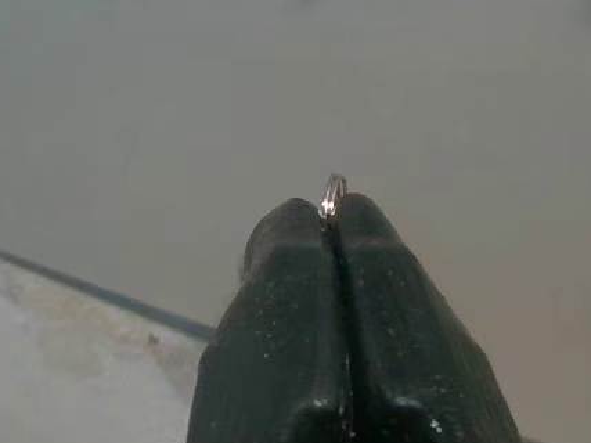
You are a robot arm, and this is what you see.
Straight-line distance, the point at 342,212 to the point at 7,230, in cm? The 3D distance between the point at 342,212 and the point at 7,230 comes to 20.2 centimetres.
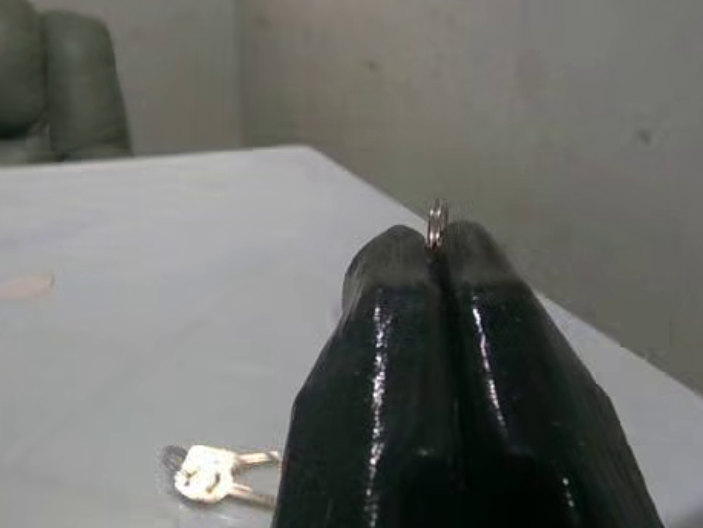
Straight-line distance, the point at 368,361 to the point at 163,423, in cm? The 3D distance between the point at 368,361 and the point at 163,423 comes to 29.2 centimetres.
